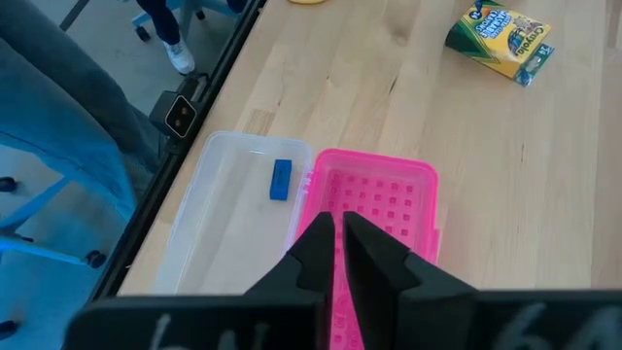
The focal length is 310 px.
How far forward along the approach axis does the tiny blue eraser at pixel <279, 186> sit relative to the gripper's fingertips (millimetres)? 248 millimetres
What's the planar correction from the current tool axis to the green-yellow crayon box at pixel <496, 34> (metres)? Right: 0.223 metres, up: 0.082 metres
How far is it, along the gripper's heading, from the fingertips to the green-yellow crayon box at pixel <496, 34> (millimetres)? 331 millimetres
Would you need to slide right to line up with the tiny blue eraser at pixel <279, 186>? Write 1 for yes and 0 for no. 0
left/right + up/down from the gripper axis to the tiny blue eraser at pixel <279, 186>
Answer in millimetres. Left: 46 millimetres, down: 89 millimetres
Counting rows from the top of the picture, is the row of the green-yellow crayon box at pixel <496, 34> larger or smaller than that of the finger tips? Smaller
